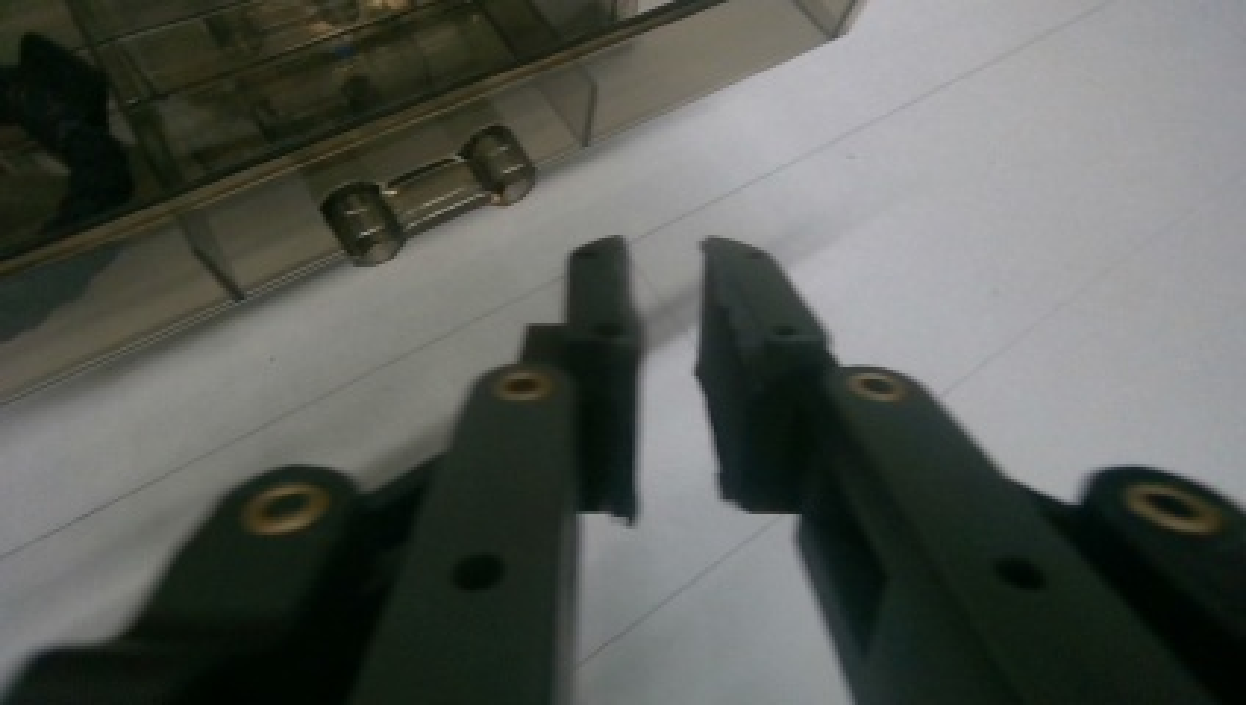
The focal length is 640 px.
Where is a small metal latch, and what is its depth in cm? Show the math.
Pixel: (377, 212)
Edge pixels: (336, 235), (521, 151)
Apparent span = √((521 − 336)² + (235 − 151)²) = 203 px
Physical span ≈ 3.3 cm
Distance from the camera = focal length × physical span ÷ apparent span = 640 × 3.3 ÷ 203 = 10.4 cm
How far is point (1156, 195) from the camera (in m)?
0.236
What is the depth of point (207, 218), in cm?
9.1
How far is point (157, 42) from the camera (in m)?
0.149
